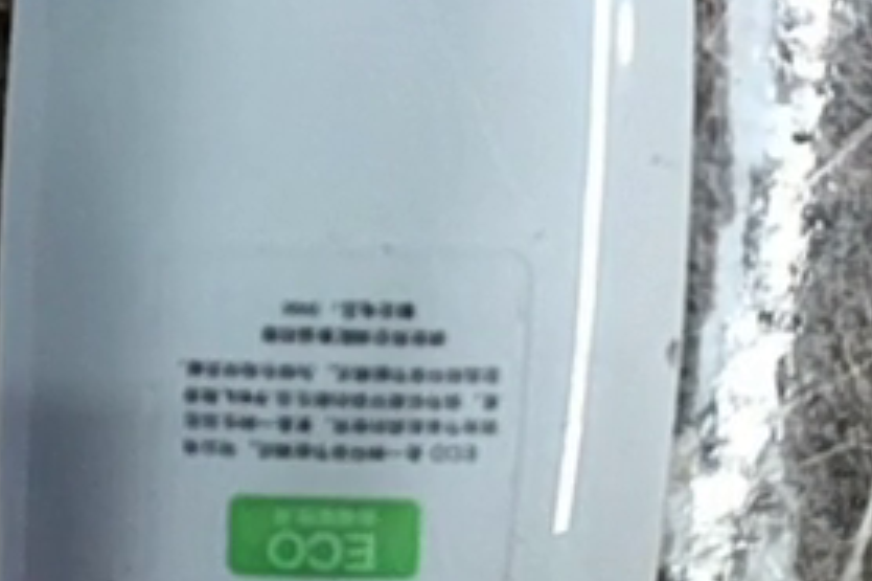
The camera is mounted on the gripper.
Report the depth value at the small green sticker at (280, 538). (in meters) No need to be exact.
Roughly 0.08 meters
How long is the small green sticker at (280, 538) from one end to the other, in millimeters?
Roughly 15 millimeters
